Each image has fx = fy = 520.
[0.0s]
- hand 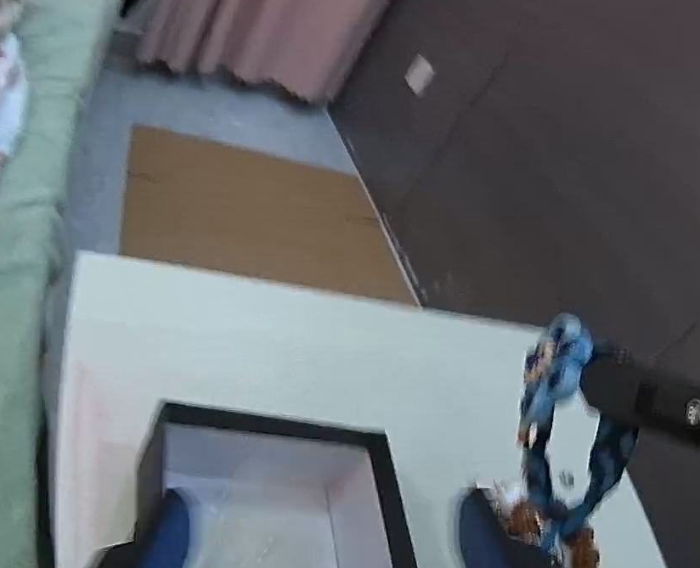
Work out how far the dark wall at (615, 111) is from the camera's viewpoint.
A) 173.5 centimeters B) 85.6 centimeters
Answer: B
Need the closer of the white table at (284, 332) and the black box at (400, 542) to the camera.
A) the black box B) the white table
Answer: A
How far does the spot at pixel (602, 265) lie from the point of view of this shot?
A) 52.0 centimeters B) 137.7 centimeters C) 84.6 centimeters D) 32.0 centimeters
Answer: C
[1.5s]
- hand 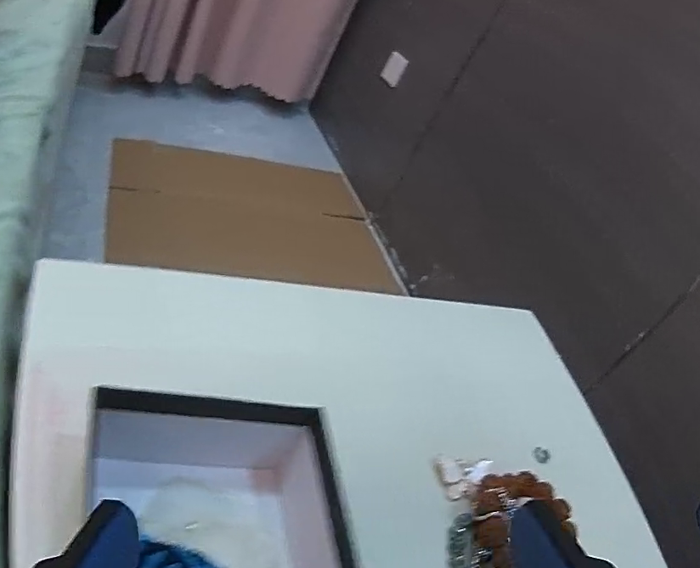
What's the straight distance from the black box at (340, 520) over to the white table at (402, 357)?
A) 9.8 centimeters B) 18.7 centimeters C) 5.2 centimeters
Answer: B
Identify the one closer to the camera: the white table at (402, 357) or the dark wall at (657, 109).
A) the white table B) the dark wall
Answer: A
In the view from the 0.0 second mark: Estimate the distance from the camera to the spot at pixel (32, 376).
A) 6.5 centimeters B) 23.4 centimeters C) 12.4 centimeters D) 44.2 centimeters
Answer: B
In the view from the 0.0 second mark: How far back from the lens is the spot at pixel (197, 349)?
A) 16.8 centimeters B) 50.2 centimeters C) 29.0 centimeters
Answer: C
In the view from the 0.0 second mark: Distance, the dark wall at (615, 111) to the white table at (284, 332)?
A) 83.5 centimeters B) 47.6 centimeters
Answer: A
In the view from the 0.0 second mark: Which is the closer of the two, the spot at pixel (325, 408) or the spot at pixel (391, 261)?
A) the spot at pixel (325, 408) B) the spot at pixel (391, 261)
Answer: A
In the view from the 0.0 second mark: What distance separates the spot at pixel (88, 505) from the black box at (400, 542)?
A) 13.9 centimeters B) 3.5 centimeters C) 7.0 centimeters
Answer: A
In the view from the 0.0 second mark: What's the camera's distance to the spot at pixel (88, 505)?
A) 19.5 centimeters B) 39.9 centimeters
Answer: A
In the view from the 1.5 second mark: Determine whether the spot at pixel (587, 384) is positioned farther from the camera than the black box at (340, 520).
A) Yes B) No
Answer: A
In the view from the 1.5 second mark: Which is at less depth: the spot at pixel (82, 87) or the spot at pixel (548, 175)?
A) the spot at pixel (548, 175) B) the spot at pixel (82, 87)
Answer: A
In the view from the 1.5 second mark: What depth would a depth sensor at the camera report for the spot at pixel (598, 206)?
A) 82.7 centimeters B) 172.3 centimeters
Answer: A
